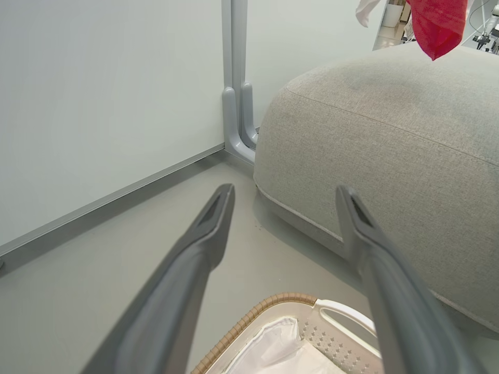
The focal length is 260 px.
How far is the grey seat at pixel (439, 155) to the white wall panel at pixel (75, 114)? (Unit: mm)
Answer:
Around 528 millimeters.
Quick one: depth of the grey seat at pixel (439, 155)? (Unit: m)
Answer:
The camera is 0.281 meters from the grey seat at pixel (439, 155).
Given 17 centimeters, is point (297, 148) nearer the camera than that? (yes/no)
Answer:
No.
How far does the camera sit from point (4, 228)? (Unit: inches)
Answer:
16.5 inches, roughly.
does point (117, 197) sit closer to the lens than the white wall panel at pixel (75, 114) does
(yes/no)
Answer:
No.
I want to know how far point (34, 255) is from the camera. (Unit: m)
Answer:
It's about 0.494 meters away.
